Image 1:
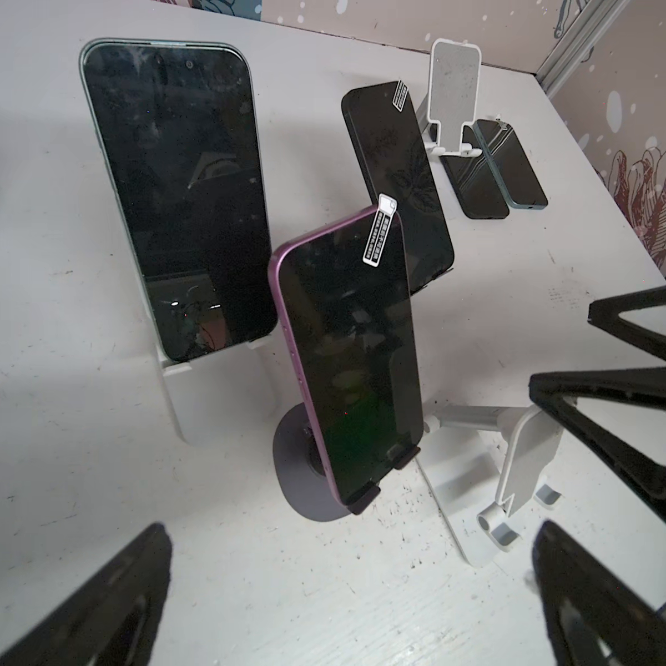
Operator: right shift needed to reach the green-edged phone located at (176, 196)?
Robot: No
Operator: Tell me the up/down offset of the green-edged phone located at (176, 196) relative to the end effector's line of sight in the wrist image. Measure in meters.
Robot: 0.058 meters up
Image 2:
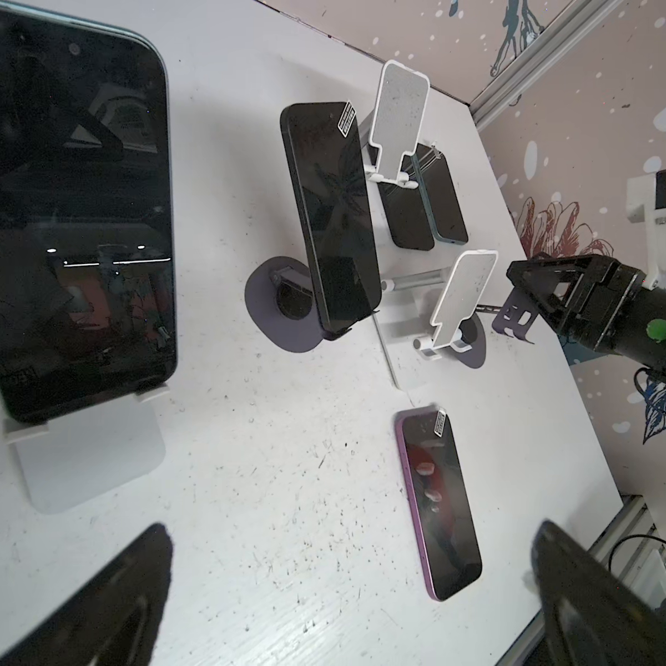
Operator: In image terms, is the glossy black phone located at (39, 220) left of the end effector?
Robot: Yes
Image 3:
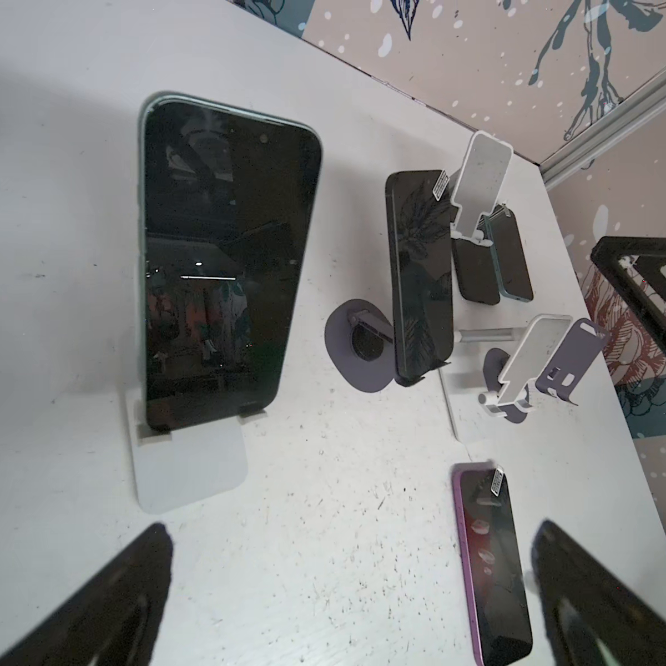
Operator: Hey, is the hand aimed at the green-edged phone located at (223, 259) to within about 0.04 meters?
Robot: No
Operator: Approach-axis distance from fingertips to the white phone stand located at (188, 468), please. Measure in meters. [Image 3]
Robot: 0.113 meters
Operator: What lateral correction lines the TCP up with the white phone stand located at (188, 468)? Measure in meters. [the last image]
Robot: 0.099 meters left
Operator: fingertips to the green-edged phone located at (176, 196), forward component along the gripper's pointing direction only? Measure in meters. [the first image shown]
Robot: 0.130 meters
